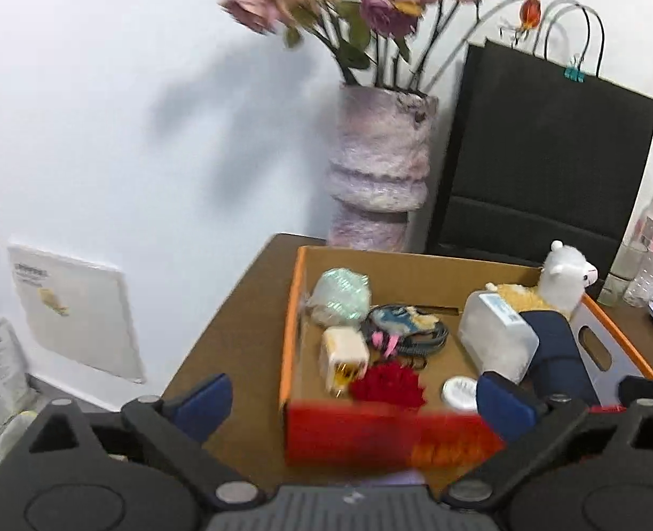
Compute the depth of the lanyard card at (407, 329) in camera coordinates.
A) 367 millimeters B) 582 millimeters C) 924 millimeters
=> A
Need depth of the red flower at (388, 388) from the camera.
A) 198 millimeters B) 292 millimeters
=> B
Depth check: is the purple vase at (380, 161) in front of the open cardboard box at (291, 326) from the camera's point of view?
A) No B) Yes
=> A
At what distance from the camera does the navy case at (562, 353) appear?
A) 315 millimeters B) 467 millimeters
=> A
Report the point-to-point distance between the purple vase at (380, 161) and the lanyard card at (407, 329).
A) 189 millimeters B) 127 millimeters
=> A
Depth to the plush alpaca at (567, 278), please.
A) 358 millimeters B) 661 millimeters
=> A
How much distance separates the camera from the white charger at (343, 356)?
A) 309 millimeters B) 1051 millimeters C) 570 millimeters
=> A
